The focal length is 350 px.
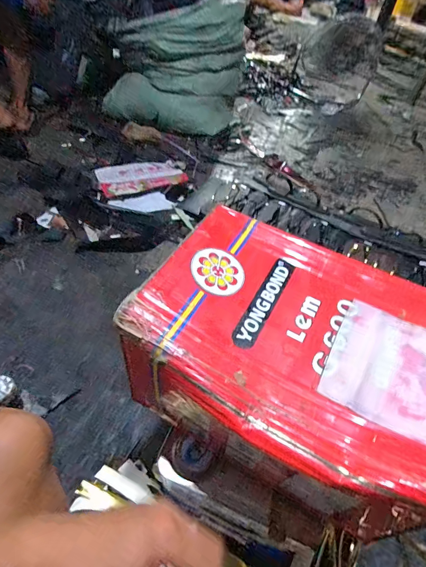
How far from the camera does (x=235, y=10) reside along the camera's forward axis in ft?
4.283

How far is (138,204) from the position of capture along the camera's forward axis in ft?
3.914

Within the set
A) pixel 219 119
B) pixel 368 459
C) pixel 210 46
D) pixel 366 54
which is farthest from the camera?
pixel 366 54

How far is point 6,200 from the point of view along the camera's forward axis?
3.599 ft

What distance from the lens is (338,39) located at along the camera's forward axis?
2043 mm

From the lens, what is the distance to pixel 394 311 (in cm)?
41.0

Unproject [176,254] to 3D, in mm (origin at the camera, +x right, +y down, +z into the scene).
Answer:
(-42, -34, 414)

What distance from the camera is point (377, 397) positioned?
1.130ft

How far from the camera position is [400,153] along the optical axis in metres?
1.640

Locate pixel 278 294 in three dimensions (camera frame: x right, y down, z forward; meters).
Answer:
(0.078, 0.013, 0.419)

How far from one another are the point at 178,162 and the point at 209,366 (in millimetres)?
1230

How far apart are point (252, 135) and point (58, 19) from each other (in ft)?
3.059

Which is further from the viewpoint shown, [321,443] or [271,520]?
[271,520]

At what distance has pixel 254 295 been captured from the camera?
415mm

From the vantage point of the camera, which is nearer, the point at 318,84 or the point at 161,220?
the point at 161,220

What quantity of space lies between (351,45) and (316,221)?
1527 mm

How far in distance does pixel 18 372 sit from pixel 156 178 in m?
0.838

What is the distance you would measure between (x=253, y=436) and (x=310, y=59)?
2.364m

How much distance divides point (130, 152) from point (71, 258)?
61.2cm

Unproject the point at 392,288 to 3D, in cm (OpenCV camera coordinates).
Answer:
(21.8, 0.6, 42.8)

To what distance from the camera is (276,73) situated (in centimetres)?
214.8

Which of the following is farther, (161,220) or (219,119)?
(219,119)

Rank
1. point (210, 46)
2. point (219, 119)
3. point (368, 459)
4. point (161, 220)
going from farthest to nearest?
point (219, 119), point (210, 46), point (161, 220), point (368, 459)
